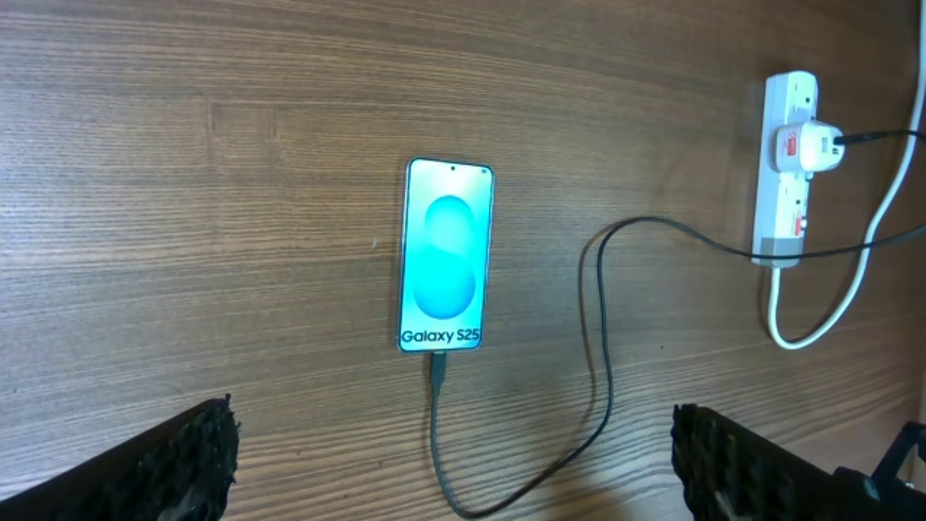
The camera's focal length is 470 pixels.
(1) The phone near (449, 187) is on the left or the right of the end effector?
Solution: left
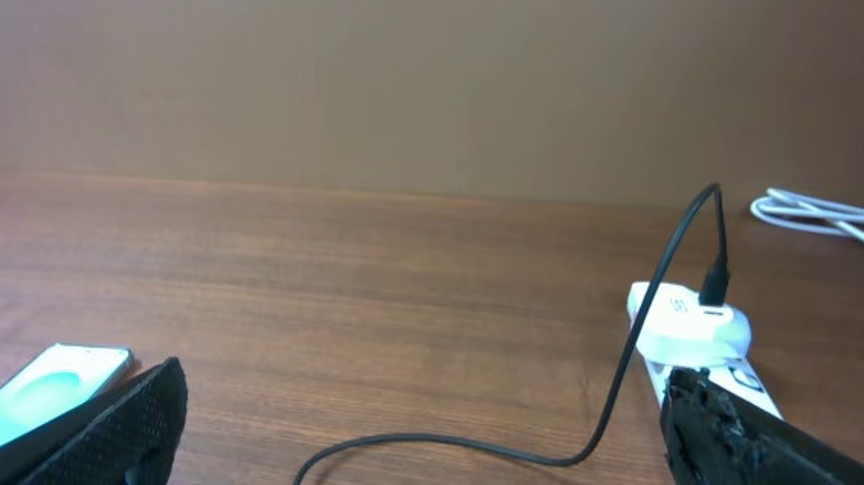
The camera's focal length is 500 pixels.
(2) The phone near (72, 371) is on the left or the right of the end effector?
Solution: left
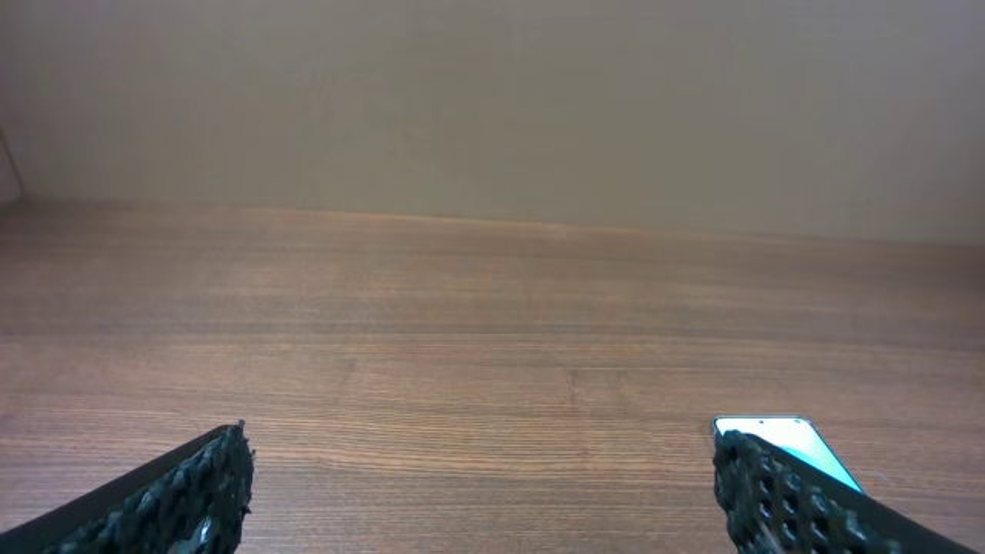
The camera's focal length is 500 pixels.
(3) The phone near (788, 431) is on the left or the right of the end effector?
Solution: right
